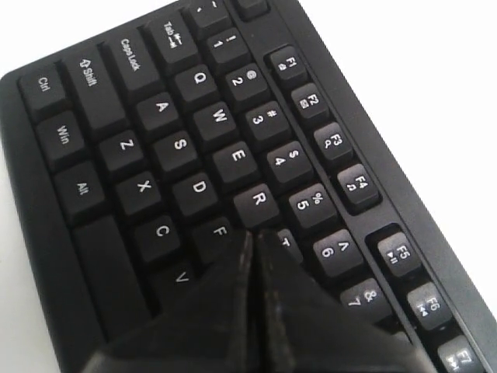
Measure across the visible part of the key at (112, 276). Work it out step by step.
True size ≈ 1.7 cm
Edge pixels: (89, 285), (132, 269)
Size in pixels = √((132 − 89)² + (285 − 269)²) = 46 px
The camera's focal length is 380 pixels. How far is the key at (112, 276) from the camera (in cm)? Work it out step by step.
Distance from the camera = focal length × true size ÷ size in pixels = 380 × 1.7 ÷ 46 = 14.0 cm
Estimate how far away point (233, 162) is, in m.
0.148
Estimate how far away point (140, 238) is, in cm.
14.1
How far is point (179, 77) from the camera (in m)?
0.158
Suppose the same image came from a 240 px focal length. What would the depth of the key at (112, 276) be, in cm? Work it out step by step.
Distance from the camera = focal length × true size ÷ size in pixels = 240 × 1.7 ÷ 46 = 8.9 cm
